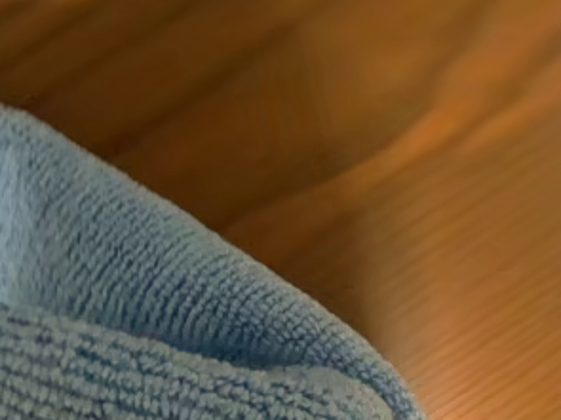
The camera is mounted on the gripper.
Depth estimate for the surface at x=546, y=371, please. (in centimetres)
19.0 centimeters
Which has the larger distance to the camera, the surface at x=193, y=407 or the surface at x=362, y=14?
the surface at x=362, y=14
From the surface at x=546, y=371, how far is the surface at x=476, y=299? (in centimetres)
3.9 centimeters
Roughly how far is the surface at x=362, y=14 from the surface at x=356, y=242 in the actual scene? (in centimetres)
6.0 centimeters
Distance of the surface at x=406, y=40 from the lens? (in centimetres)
15.9 centimeters
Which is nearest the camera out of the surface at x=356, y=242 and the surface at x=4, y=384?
the surface at x=4, y=384
